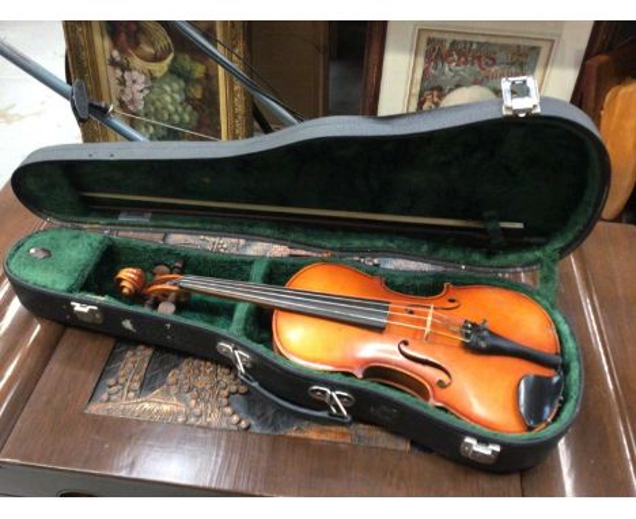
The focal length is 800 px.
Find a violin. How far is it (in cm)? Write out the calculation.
Position in the image: (401, 336)
Edges: (120, 271), (560, 377)
Span in the image = sqrt((560 - 120)^2 + (377 - 271)^2) = 453 px
Physical span: about 55.6 cm
Depth = focal length * physical span / span in the image = 800 * 55.6 / 453 = 98.2 cm
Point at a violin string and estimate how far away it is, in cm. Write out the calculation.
Position in the image: (292, 298)
Edges: (184, 279), (466, 341)
Span in the image = sqrt((466 - 184)^2 + (341 - 279)^2) = 289 px
Physical span: about 37.2 cm
Depth = focal length * physical span / span in the image = 800 * 37.2 / 289 = 103.0 cm
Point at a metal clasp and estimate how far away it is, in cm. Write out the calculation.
Position in the image: (333, 400)
Edges: (310, 387), (349, 406)
Span in the image = sqrt((349 - 310)^2 + (406 - 387)^2) = 43 px
Physical span: about 5.3 cm
Depth = focal length * physical span / span in the image = 800 * 5.3 / 43 = 98.6 cm
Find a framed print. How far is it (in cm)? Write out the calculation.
Position in the image: (476, 60)
Edges: (383, 71), (585, 46)
Span in the image = sqrt((585 - 383)^2 + (71 - 46)^2) = 204 px
Physical span: about 32.7 cm
Depth = focal length * physical span / span in the image = 800 * 32.7 / 204 = 128.2 cm
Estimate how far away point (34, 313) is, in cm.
111.1
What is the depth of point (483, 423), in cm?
92.2
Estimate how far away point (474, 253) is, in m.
1.069
